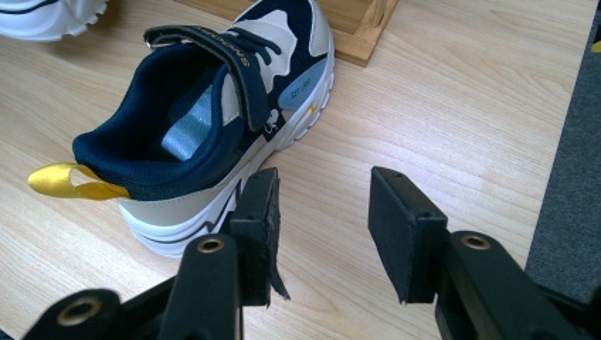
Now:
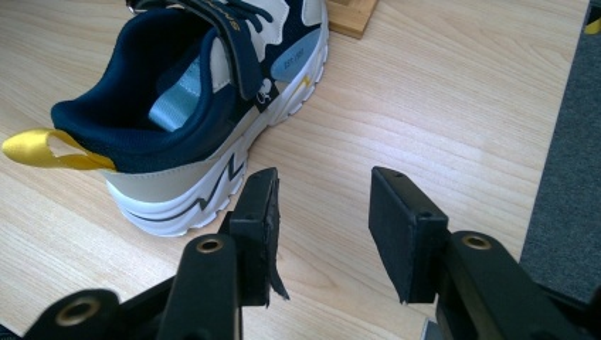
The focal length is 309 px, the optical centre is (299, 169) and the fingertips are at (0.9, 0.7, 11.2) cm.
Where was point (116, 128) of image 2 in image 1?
[131, 160]
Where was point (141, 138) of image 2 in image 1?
[154, 169]
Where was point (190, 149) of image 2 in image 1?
[200, 178]
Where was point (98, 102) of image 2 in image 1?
[115, 133]
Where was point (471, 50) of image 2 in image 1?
[473, 79]
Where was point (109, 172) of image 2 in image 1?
[124, 199]
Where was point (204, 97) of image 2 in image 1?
[215, 130]
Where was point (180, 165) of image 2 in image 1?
[190, 192]
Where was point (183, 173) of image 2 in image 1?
[193, 199]
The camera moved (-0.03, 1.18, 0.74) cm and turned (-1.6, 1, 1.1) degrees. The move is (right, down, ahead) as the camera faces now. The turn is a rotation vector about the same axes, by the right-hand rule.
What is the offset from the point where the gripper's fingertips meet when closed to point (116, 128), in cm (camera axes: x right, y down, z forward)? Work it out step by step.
Match in image 1: (131, 160)
Lens distortion: small
Corrected for the turn = (131, 160) rotated by (1.6, -1, -1.1) degrees = (124, 155)
Disparity in y = 155 - 128 = 27 px
Pixels from centre = 155 - 169 = -14 px
Depth = (focal length · move down - pixels from centre · move ahead) / disparity = (309 · 1.18 - (-14) · 0.74) / 27 = (364.62 - (-10.36)) / 27 = 374.98 / 27 = 13.9 cm
Right of the camera = (x - centre x) · depth / focal length = (116 - 299) · 13.9 / 309 = -8.2 cm
Down from the camera = (y - centre y) · depth / focal length = (128 - 169) · 13.9 / 309 = -1.8 cm
From the fingertips = (right, down, depth) - fingertips = (-8.2, -1.8, 13.9) - (0.9, 0.7, 11.2) = (-9.1, -2.5, 2.7) cm
Between the fingers? no
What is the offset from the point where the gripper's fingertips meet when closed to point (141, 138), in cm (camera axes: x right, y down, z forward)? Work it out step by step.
Match in image 1: (154, 169)
Lens distortion: small
Corrected for the turn = (154, 169) rotated by (1.6, -1, -1.1) degrees = (147, 163)
Disparity in y = 163 - 138 = 25 px
Pixels from centre = 163 - 169 = -6 px
Depth = (focal length · move down - pixels from centre · move ahead) / disparity = (309 · 1.18 - (-6) · 0.74) / 25 = (364.62 - (-4.44)) / 25 = 369.06 / 25 = 14.8 cm
Right of the camera = (x - centre x) · depth / focal length = (141 - 299) · 14.8 / 309 = -7.6 cm
Down from the camera = (y - centre y) · depth / focal length = (138 - 169) · 14.8 / 309 = -1.5 cm
From the fingertips = (right, down, depth) - fingertips = (-7.6, -1.5, 14.8) - (0.9, 0.7, 11.2) = (-8.5, -2.2, 3.6) cm
Between the fingers? no
